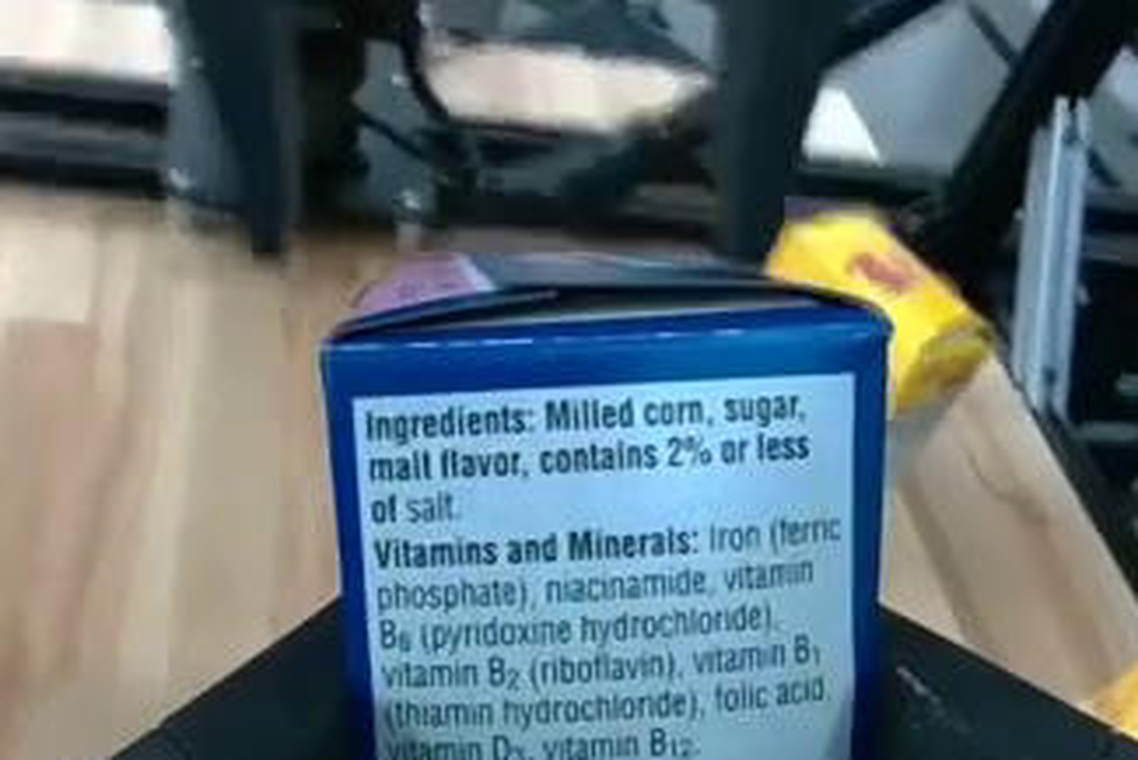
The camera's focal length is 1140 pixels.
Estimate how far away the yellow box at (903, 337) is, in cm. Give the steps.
True size ≈ 8.2 cm
Edge pixels: (824, 214), (947, 406)
Apparent size = √((947 - 824)² + (406 - 214)²) = 228 px
Distance = focal length · true size / apparent size = 1140 · 8.2 / 228 = 41.0 cm
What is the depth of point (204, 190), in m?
0.52
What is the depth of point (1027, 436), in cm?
55.4
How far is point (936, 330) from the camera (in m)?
0.38
